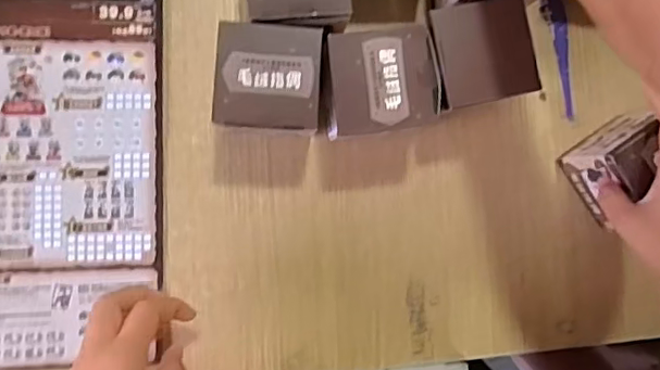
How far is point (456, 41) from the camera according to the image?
1.361 ft

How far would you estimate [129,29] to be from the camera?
484 mm

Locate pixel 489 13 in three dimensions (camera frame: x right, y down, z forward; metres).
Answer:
(0.113, -0.122, 0.416)

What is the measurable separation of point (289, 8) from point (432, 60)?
0.343 feet

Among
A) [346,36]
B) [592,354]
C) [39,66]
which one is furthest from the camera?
[592,354]

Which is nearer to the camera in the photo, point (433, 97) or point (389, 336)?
point (433, 97)

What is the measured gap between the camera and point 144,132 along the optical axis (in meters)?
0.489

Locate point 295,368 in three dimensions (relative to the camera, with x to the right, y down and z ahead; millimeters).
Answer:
(-27, 147, 505)

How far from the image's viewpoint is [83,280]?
49.1 cm

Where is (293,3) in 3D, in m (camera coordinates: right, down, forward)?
(-0.025, -0.124, 0.405)

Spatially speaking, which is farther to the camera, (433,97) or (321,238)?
(321,238)

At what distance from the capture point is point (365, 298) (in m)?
0.510

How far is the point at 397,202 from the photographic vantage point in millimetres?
506

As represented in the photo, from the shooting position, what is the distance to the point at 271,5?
0.404 metres

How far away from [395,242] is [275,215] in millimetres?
102

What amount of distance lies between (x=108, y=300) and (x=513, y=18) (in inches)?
13.21

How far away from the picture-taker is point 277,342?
0.505 meters

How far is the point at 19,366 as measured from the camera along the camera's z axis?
491mm

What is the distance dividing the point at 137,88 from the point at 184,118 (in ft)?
0.142

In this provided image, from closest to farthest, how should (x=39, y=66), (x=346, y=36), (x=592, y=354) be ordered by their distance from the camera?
(x=346, y=36), (x=39, y=66), (x=592, y=354)

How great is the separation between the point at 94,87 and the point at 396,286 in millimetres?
293

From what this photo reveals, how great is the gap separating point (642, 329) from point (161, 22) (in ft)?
1.589
